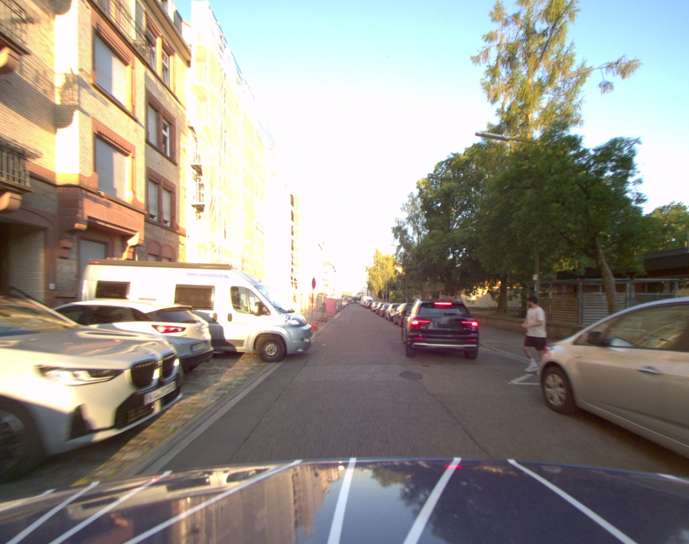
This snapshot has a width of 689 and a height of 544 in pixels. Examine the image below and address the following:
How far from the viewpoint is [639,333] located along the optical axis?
9.64 feet

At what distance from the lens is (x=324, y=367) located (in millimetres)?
7651

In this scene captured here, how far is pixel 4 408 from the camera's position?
2.46 metres

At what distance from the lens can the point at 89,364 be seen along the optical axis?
3.15 m

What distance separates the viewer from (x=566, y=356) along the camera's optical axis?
389 centimetres

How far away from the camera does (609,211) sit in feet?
32.0

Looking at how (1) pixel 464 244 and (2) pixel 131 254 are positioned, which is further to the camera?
(1) pixel 464 244

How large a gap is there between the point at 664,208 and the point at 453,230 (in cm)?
9112

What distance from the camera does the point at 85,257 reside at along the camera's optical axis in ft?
35.7

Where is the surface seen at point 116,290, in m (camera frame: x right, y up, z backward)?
(-5.79, -0.50, -8.03)

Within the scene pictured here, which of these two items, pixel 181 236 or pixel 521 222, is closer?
pixel 521 222

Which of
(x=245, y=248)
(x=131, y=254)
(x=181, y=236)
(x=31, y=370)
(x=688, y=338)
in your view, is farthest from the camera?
(x=245, y=248)

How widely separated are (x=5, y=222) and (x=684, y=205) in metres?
113

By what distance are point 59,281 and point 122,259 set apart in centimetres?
259

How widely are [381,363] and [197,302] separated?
5255mm

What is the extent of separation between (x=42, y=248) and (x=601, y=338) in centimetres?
1325

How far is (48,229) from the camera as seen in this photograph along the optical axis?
9.53 meters

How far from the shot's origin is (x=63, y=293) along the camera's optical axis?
9749mm

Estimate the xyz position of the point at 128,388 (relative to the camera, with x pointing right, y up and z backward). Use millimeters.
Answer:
(-2168, -1180, -3065)

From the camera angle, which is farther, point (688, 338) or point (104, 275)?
point (104, 275)

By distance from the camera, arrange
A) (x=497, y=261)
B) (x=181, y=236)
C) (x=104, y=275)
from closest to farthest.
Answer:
(x=104, y=275)
(x=497, y=261)
(x=181, y=236)

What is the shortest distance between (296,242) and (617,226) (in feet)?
131

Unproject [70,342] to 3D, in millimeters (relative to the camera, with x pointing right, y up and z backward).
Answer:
(-3508, -919, -3986)
